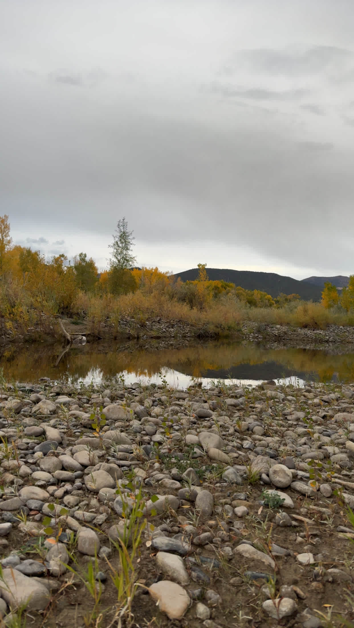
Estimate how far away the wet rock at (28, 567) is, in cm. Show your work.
Edge pixels: (20, 562), (43, 574)
Physical span ≈ 11.9 cm
Span in pixels = √((43 − 20)² + (574 − 562)²) = 26 px
Focal length ≈ 380 px
Depth = focal length × physical span / span in pixels = 380 × 11.9 / 26 = 173.9 cm
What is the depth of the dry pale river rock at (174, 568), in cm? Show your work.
Edge pixels: (155, 558), (189, 580)
Physical span ≈ 19.5 cm
Span in pixels = √((189 − 155)² + (580 − 558)²) = 40 px
Depth = focal length × physical span / span in pixels = 380 × 19.5 / 40 = 185.2 cm
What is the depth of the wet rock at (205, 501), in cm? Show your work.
Edge pixels: (204, 489), (204, 517)
Physical span ≈ 17.7 cm
Span in pixels = 517 − 489 = 28 px
Depth = focal length × physical span / span in pixels = 380 × 17.7 / 28 = 240.2 cm
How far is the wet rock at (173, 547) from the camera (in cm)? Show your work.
Edge pixels: (151, 541), (190, 549)
Physical span ≈ 20.9 cm
Span in pixels = √((190 − 151)² + (549 − 541)²) = 40 px
Depth = focal length × physical span / span in pixels = 380 × 20.9 / 40 = 198.5 cm
